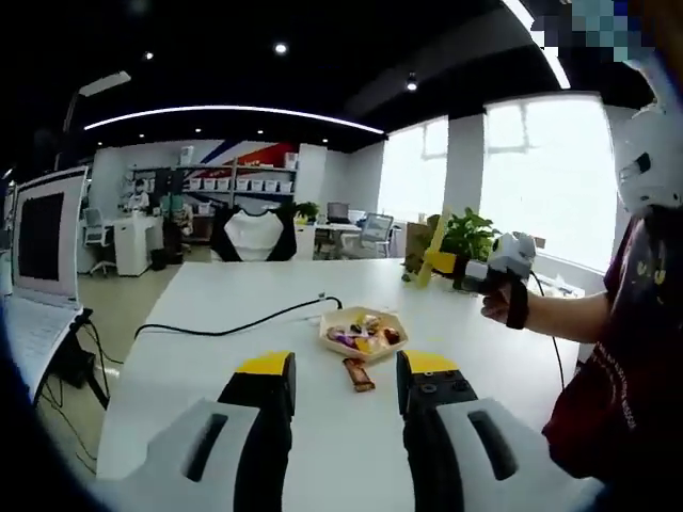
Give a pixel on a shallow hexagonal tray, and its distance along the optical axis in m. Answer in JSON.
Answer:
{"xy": [362, 330], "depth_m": 0.514}

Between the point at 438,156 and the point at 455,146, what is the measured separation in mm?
401

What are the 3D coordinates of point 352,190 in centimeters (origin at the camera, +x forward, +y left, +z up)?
(518.7, -11.3, 149.8)

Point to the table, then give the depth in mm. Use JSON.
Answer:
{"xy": [203, 363], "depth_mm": 321}

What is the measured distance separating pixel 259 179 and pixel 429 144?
348.0cm

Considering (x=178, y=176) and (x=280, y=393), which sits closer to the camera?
(x=280, y=393)

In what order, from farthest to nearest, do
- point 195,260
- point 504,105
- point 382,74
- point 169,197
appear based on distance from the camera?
point 195,260, point 169,197, point 382,74, point 504,105

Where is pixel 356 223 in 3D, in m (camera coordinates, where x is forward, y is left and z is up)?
(3.487, -0.141, 0.469)

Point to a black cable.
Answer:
(227, 332)

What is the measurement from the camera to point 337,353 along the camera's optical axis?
0.441 meters

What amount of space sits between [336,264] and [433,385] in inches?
43.82

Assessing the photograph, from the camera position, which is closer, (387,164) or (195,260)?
(195,260)

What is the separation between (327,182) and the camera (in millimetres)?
5097

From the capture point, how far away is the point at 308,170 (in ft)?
15.770

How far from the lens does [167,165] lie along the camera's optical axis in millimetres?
3526

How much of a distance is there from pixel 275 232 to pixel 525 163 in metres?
2.557

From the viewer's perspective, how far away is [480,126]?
2.145m

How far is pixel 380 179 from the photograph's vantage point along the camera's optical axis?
4255 mm

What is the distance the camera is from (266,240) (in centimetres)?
113.1

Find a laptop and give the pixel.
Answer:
(37, 256)

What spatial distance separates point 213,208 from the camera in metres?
4.113
